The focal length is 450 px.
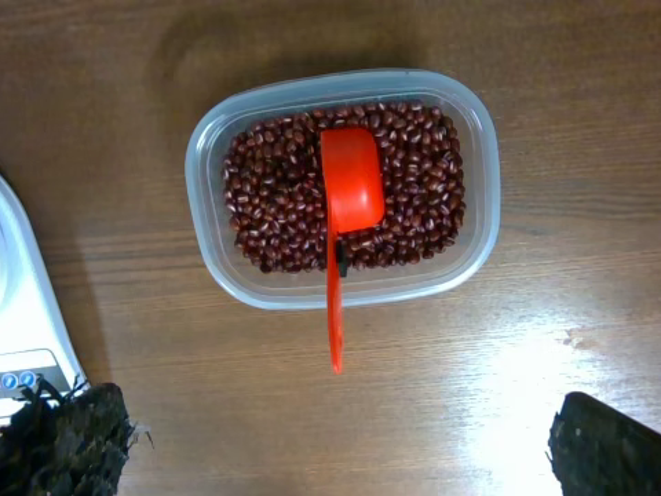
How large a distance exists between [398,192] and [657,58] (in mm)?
190

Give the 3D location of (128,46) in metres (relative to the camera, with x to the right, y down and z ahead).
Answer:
(-0.130, -0.130, 0.290)

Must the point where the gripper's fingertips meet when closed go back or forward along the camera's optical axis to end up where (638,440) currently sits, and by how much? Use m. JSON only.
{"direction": "back", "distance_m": 0.025}

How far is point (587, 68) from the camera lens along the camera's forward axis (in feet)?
0.903

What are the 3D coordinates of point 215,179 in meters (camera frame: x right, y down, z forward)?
(-0.062, -0.037, 0.245)

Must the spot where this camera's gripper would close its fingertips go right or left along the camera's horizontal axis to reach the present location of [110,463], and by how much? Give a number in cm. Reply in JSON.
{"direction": "left", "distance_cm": 4.7}

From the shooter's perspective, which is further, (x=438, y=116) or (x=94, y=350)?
(x=94, y=350)

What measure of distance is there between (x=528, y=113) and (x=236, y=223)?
19.8 cm

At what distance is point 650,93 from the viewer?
0.276m

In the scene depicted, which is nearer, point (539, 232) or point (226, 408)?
point (539, 232)

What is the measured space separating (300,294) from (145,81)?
17.5cm

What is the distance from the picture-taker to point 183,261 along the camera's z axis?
1.063ft

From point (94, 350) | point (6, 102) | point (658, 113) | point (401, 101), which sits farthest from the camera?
point (94, 350)

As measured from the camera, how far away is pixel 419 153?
24.4cm

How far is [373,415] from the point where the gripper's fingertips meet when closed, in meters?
0.272

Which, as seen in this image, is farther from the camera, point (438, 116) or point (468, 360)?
point (468, 360)

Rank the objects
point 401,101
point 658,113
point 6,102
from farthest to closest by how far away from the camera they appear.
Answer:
point 6,102 > point 658,113 > point 401,101

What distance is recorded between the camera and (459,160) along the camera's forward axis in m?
0.247

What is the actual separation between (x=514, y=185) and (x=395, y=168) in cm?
9.9

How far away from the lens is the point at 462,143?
0.806 ft

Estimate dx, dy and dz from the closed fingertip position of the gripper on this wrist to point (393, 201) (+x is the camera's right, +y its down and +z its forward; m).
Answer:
(0.032, -0.061, 0.157)

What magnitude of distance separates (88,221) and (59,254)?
35mm

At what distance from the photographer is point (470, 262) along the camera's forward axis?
0.235m

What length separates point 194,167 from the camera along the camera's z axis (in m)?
0.231

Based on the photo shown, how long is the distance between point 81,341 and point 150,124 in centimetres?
17.4

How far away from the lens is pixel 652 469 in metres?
0.066

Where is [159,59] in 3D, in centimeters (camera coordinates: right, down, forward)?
(-11.0, -12.1, 29.1)
